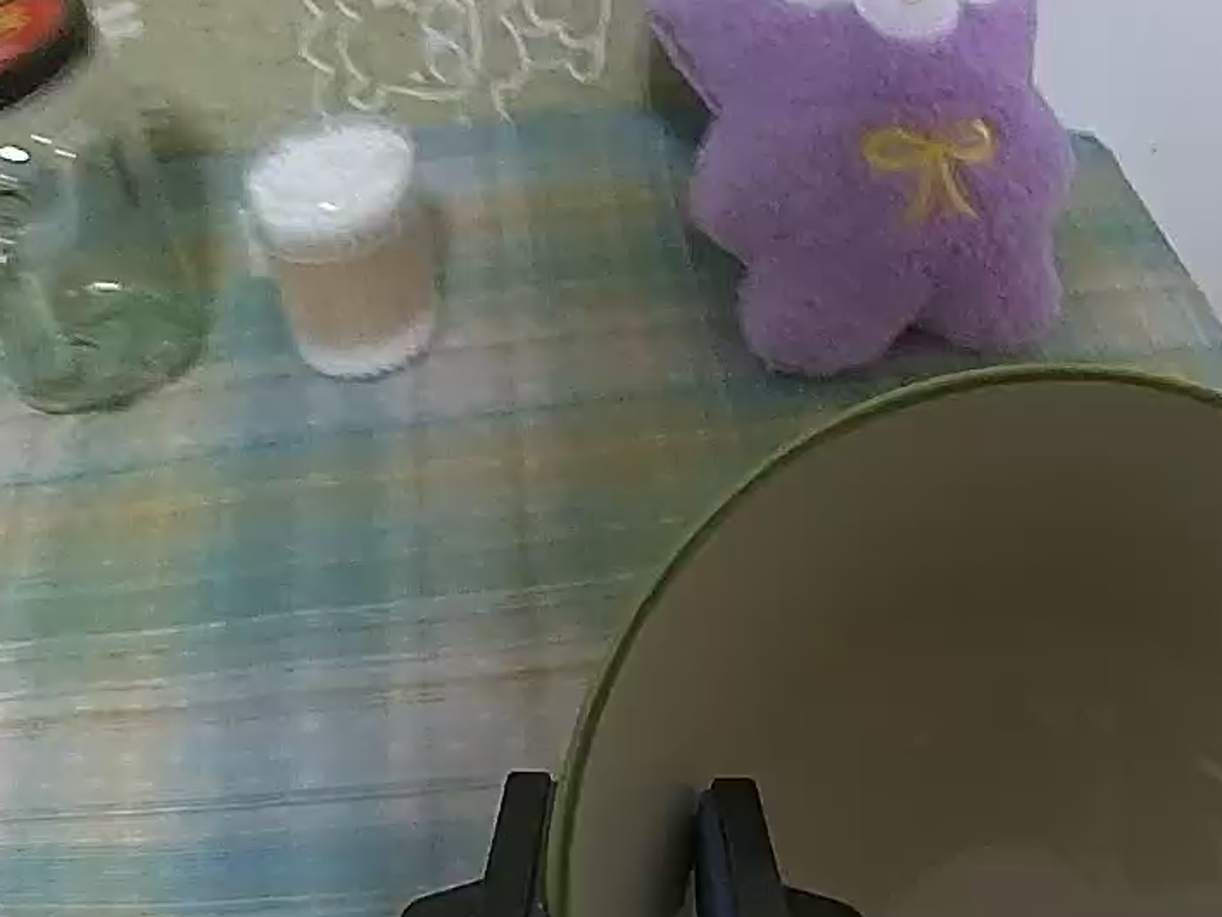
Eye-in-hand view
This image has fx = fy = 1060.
Where in the image can you see a purple plush rabbit?
(872,85)
Give the pixel coordinates of a bowl.
(1045,707)
Give a pixel on a blue-green checked cloth, and its distance along the optical axis in inches.
(61,707), 11.2 inches
